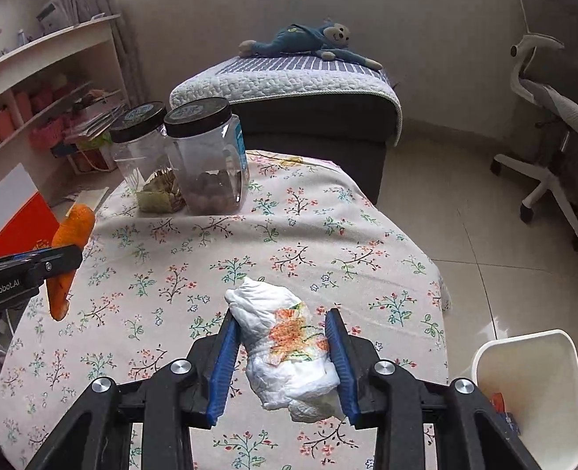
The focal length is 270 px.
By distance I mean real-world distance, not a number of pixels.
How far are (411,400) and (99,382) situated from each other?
9.1cm

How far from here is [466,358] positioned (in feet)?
1.517

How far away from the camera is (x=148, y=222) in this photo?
38.2cm

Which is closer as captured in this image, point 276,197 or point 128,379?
point 128,379

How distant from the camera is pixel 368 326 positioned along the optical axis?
271mm

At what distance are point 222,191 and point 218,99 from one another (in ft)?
0.443

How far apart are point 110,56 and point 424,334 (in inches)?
59.89

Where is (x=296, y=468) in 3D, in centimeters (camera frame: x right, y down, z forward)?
(0.8, 20.4, 17.3)

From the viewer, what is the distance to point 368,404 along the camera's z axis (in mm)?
63

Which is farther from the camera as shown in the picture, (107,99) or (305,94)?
(107,99)

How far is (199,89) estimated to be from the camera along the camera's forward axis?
58.2cm

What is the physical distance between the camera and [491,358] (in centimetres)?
24.5

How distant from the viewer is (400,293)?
0.295 metres

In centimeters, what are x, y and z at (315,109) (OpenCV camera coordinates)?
(5.8, -27.5, 54.9)

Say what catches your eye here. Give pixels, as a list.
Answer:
- white plastic bin [540,386]

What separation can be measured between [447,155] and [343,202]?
952mm

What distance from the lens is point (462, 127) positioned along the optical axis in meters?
1.058

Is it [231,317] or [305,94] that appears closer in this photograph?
[231,317]
